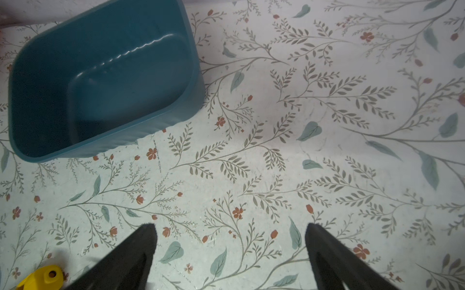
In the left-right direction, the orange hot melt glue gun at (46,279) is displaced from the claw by 9 in to the left.
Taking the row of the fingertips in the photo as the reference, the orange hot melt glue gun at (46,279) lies below it.
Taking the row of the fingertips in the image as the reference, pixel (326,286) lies below it.
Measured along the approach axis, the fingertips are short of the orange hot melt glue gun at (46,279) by 2 in.
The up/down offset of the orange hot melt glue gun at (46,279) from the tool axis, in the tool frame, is 6 in down.
